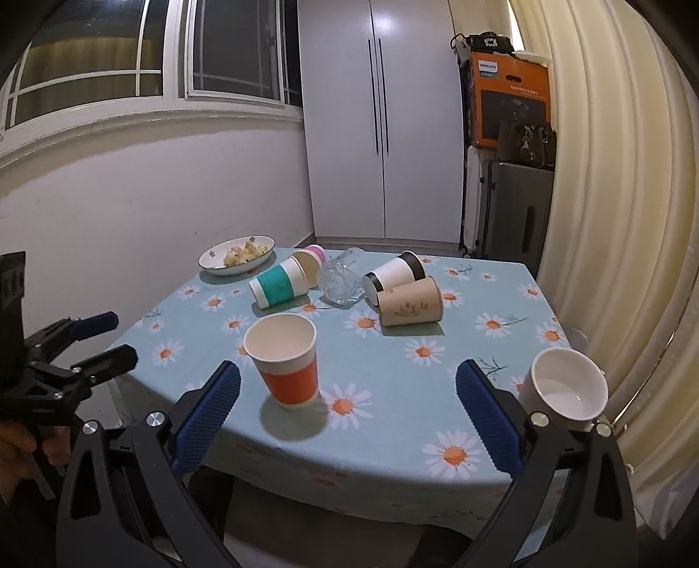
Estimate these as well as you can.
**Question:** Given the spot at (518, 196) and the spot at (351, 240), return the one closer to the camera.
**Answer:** The spot at (518, 196)

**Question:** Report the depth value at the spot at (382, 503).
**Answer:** 25.0 cm

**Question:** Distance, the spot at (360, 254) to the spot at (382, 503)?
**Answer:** 39.2 cm

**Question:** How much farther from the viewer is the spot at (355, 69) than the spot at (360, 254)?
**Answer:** 75.6 cm

